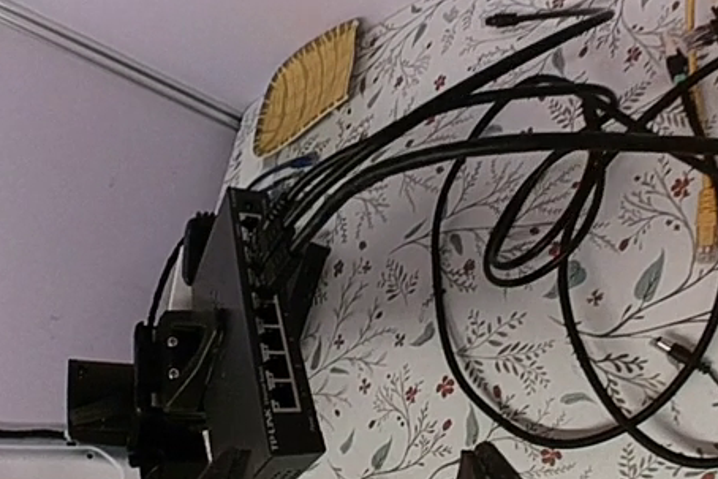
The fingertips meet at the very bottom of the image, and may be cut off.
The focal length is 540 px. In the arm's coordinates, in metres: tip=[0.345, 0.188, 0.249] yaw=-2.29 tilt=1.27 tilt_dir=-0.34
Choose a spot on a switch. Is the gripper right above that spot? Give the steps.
Switch: at (255, 346)
Going straight down, the gripper lands at: (697, 464)
Offset right in the image ≈ -0.123 m
Offset up in the image ≈ 0.073 m
Image right, in the arm's axes = (cos(yaw), sin(yaw)) = (cos(-2.29), sin(-2.29)) = (-0.659, -0.752)
Image up, in the arm's axes = (-sin(yaw), cos(yaw)) = (0.752, -0.659)
Move = offset right × image right + offset up × image up = -0.123 × (-0.659, -0.752) + 0.073 × (0.752, -0.659) = (0.136, 0.044) m
Goal = tip + move = (0.345, 0.188) + (0.136, 0.044) = (0.481, 0.232) m
Length of the move = √(0.136² + 0.044²) = 0.143 m
Lined up (within 0.02 m)? 0.143 ≥ 0.02, so no
